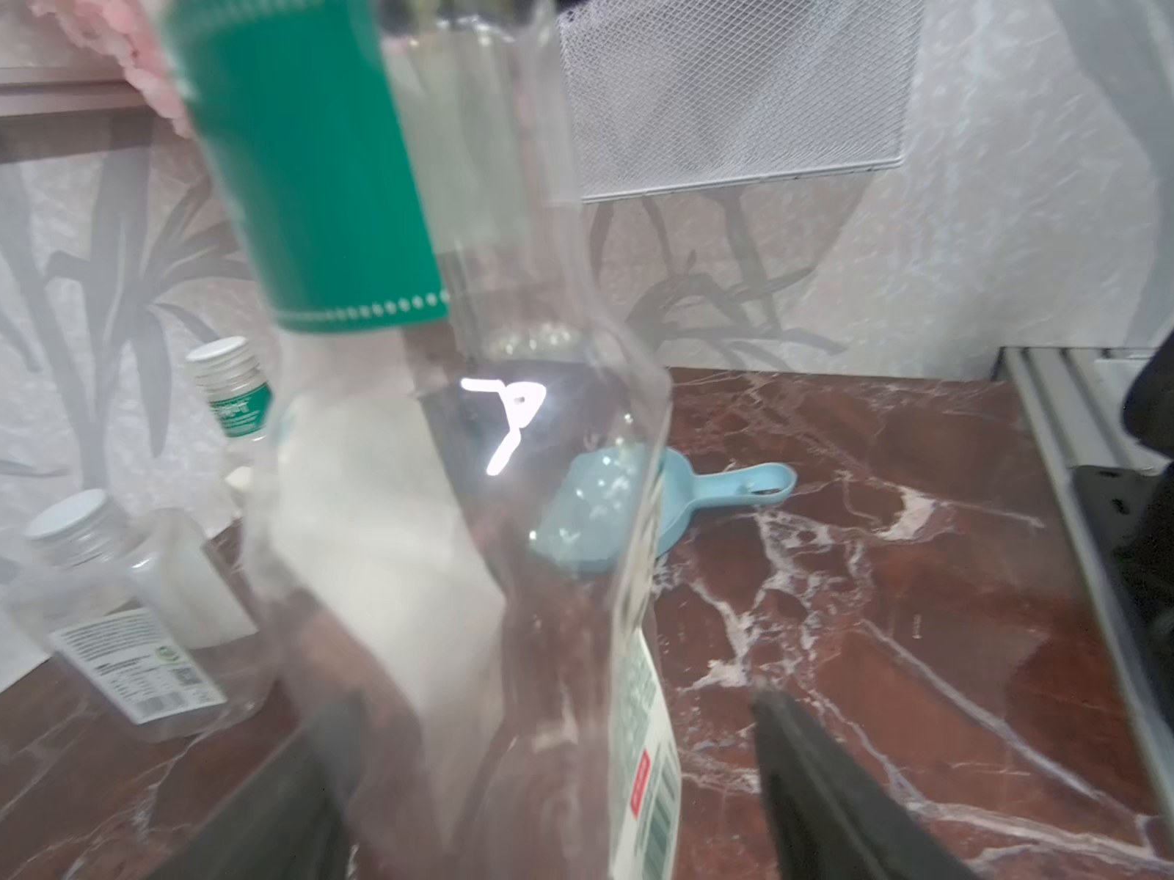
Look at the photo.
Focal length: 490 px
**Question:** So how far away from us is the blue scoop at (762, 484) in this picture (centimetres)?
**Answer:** 38.4 centimetres

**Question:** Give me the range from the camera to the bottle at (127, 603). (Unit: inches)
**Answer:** 11.0 inches

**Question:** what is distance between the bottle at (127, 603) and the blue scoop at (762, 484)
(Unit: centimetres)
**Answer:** 42.2 centimetres

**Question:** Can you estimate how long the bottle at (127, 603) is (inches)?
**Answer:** 6.6 inches

